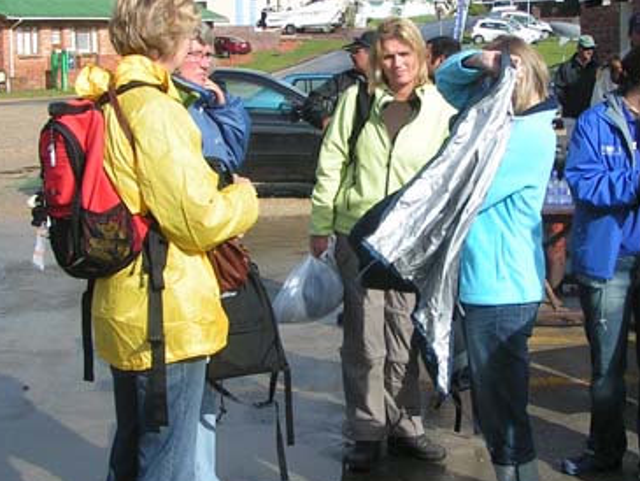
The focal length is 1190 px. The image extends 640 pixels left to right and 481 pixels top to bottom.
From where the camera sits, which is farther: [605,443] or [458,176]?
[605,443]

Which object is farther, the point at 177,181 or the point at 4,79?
the point at 4,79

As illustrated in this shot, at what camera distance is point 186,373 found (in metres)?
3.44

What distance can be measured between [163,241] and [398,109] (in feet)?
6.14

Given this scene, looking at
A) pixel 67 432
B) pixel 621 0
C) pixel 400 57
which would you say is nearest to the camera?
pixel 400 57

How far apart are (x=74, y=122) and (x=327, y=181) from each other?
1.92 metres

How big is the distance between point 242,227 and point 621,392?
87.0 inches

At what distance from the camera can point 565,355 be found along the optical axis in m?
6.95

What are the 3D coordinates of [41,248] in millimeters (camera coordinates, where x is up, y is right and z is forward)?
(-28, -1016, 4338)

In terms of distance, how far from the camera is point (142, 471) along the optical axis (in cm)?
348

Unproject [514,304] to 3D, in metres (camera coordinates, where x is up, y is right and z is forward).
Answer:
(-0.22, 0.68, 4.11)

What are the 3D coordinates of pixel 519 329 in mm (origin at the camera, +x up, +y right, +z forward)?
(-307, 694, 4116)

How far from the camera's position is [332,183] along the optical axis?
507 centimetres

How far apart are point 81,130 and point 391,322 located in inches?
88.6

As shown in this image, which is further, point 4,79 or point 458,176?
point 4,79

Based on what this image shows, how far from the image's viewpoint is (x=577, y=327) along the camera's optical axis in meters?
7.55

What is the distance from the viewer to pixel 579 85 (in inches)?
437

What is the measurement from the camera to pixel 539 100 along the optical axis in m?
4.20

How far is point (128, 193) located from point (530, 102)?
1.59 meters

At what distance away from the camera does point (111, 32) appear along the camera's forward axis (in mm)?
3513

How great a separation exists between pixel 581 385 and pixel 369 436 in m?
1.70

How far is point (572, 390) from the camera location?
20.6 feet

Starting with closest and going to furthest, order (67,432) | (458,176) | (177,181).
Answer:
(177,181) < (458,176) < (67,432)
